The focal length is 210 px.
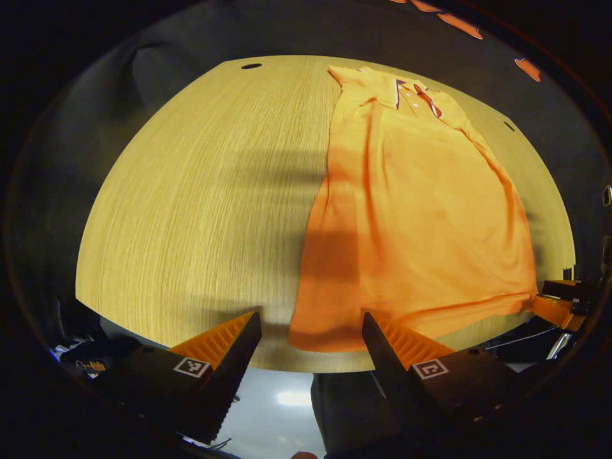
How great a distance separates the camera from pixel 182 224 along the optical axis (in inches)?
7.18

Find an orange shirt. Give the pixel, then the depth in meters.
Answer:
[414, 217], 0.189 meters

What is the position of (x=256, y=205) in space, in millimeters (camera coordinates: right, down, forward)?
(-48, -26, 192)

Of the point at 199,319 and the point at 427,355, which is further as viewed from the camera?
the point at 199,319

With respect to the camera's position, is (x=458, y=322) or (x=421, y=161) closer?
(x=458, y=322)

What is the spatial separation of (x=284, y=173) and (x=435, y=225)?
0.173 metres

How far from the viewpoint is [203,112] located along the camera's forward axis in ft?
0.819

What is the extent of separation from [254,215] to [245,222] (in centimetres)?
1.1

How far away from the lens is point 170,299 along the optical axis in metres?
0.156

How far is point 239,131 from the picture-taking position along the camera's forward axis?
229 mm

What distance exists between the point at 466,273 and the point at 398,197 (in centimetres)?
12.4

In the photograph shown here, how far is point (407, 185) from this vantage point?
0.663 ft

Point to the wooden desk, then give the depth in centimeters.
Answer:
[190, 191], 19.5 centimeters

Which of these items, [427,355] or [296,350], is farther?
[296,350]

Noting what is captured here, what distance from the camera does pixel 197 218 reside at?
185 millimetres

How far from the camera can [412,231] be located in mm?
184

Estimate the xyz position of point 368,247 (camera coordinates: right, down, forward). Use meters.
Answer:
(0.057, 0.019, 0.178)

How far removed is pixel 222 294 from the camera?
0.530 feet

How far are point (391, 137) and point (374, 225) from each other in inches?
5.81
